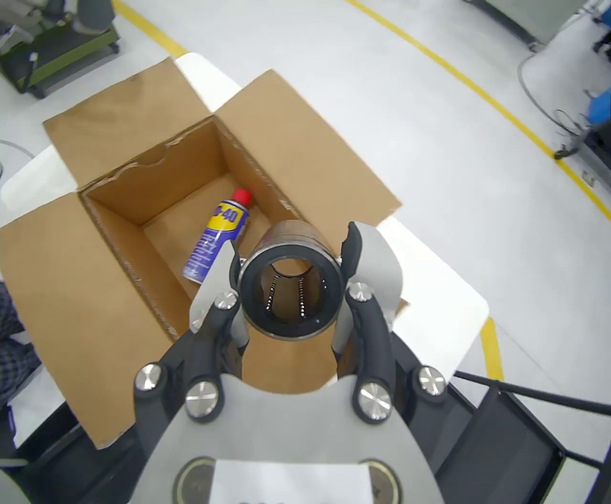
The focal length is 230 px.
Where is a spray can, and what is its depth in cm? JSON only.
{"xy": [227, 223], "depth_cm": 41.1}
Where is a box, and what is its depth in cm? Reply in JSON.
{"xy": [92, 265], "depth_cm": 27.6}
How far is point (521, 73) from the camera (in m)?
1.826
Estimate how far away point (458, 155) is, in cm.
145.5
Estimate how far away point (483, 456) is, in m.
0.595
